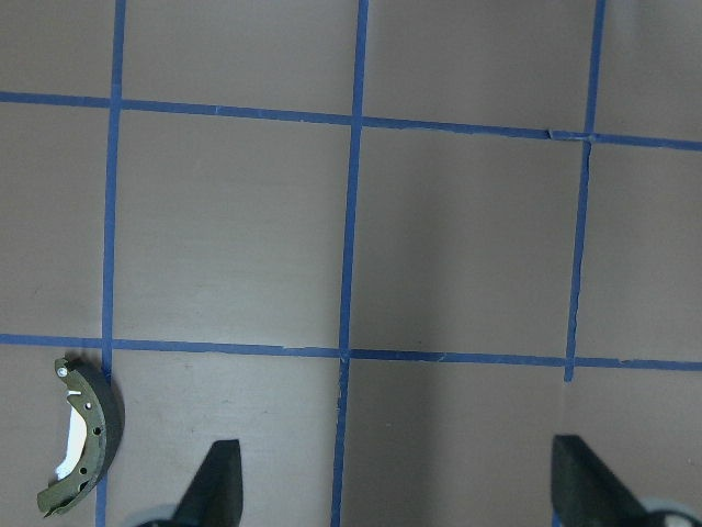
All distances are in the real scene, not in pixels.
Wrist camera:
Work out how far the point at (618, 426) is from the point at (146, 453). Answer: 50.4 centimetres
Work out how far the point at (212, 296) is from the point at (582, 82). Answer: 44.8 centimetres
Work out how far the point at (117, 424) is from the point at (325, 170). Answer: 33.3 centimetres
